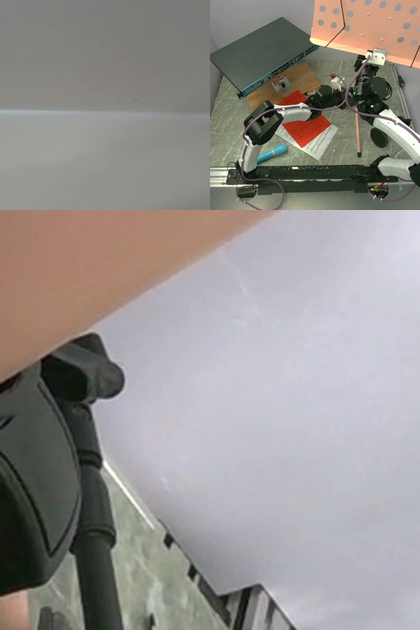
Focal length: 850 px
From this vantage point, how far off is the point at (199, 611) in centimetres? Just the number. 53.9
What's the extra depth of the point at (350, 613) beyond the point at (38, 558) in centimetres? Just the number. 51.9
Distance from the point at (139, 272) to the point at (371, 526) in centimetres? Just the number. 51.2
